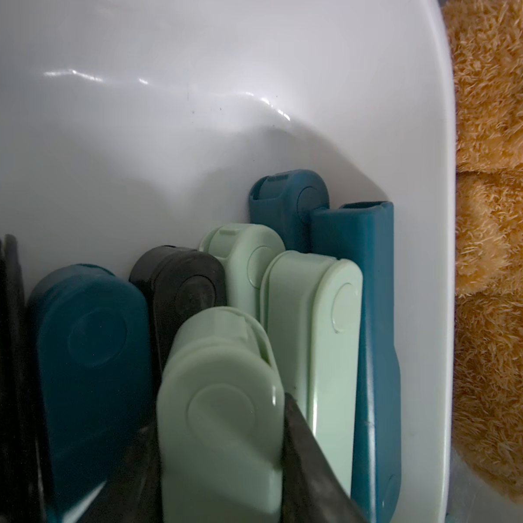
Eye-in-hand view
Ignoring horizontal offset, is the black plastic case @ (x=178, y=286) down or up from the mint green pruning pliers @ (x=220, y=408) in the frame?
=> up
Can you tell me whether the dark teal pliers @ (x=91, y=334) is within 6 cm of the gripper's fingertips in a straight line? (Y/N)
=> Y
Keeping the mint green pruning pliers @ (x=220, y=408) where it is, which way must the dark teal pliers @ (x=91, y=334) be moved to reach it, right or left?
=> right
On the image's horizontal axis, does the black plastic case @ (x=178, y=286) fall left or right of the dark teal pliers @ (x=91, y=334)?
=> right
